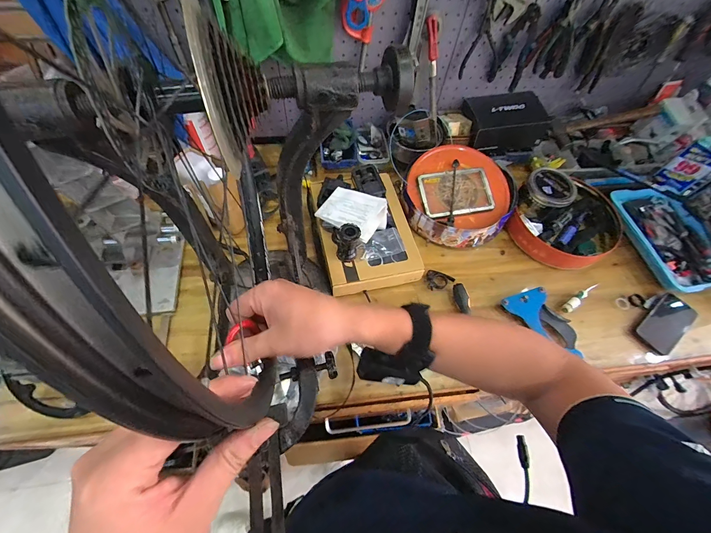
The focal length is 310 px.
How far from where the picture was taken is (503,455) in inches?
53.11

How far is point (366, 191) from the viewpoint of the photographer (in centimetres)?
83.0

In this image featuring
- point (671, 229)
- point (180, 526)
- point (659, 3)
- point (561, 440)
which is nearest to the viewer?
point (180, 526)

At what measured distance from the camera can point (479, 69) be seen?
2.825 feet

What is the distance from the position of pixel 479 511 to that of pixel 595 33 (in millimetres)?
1018

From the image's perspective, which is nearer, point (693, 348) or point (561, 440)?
point (561, 440)

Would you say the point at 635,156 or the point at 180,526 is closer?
the point at 180,526

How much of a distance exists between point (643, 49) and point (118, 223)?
1.208 metres

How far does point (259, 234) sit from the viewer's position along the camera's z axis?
0.543 metres

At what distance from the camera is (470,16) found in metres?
0.739

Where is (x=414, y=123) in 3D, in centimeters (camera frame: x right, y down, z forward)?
(16.3, -39.3, 86.8)

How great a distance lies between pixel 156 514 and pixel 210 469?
0.095ft

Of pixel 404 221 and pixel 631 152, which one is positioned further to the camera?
pixel 631 152

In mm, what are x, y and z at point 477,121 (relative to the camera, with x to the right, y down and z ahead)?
(360, -428, 930)

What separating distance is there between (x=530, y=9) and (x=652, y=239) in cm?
70.7

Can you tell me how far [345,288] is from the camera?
724mm

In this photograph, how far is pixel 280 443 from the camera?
29.6cm

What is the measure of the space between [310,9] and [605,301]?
100.6cm

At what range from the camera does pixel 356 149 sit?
3.004 ft

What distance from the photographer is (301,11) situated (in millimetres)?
647

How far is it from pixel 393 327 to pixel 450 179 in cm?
66.0

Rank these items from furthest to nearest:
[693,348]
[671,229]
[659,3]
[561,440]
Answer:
[671,229] → [693,348] → [659,3] → [561,440]

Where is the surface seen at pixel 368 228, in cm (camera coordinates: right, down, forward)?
(3.1, -8.7, 72.2)
